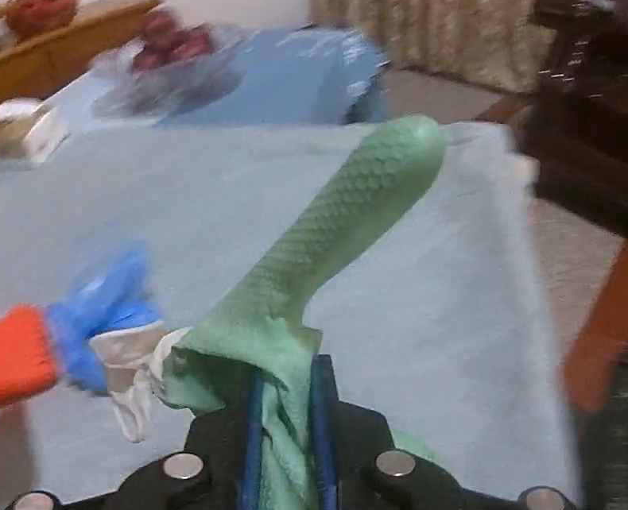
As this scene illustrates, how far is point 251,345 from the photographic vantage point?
11.7 centimetres

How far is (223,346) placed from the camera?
0.394ft

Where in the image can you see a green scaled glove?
[341, 221]

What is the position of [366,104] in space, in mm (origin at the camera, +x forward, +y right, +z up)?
(1059, 121, 337)

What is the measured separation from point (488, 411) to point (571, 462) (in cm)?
6.4

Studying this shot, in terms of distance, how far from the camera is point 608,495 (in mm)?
205

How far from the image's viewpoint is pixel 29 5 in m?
1.156

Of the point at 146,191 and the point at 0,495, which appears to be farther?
the point at 146,191

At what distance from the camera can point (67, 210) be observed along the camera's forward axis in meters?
0.510

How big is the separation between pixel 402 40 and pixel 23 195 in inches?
84.56

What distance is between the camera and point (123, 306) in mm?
318

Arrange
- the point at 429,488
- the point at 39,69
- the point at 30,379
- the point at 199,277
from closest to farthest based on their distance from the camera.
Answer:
the point at 429,488
the point at 30,379
the point at 199,277
the point at 39,69

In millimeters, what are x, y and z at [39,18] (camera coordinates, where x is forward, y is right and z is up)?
(1188, -826, 720)

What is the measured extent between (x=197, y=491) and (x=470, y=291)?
31.9cm

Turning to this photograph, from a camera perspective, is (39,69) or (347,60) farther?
(39,69)

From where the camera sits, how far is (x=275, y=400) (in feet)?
0.366

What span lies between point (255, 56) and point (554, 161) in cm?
87.3

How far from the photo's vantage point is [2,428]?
0.287 metres
